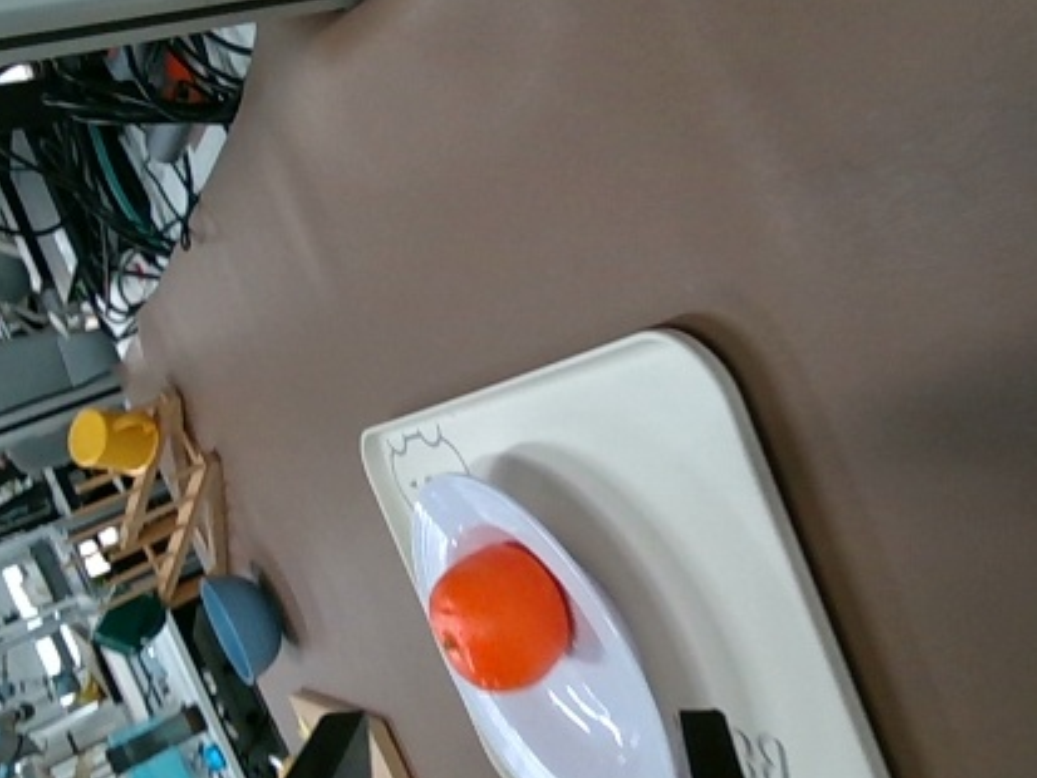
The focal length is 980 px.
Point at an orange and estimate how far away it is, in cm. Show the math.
Pixel: (500, 616)
Endpoints: (463, 561), (541, 678)
Size in pixels = √((541 − 463)² + (678 − 561)²) = 141 px
Actual size ≈ 7.1 cm
Distance from the camera = focal length × actual size / size in pixels = 980 × 7.1 / 141 = 49.3 cm
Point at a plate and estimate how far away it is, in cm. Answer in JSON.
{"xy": [593, 759], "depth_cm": 55.6}
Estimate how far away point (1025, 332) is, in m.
0.255
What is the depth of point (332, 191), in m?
0.578
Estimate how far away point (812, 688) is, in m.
0.376
